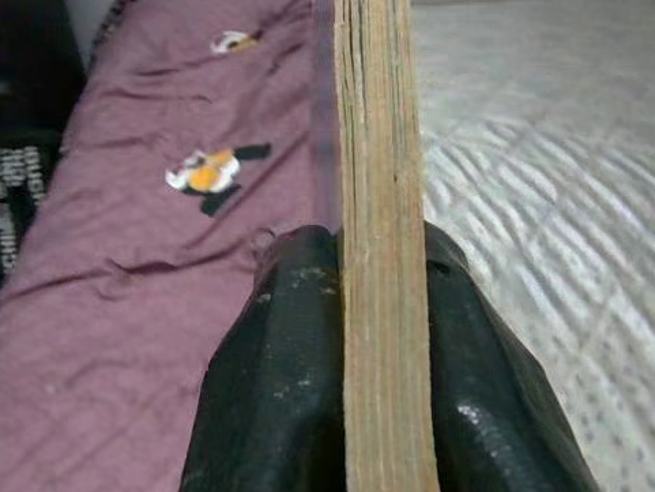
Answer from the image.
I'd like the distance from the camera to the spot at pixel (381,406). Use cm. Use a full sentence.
Measured from the camera, the spot at pixel (381,406) is 5.9 centimeters away.
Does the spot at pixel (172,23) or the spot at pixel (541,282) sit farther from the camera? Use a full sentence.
Measured from the camera, the farther of the spot at pixel (172,23) and the spot at pixel (541,282) is the spot at pixel (172,23).
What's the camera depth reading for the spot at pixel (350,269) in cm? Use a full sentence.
Judging by eye, the spot at pixel (350,269) is 6.4 centimeters from the camera.
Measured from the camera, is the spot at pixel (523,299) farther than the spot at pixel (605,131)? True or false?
False.
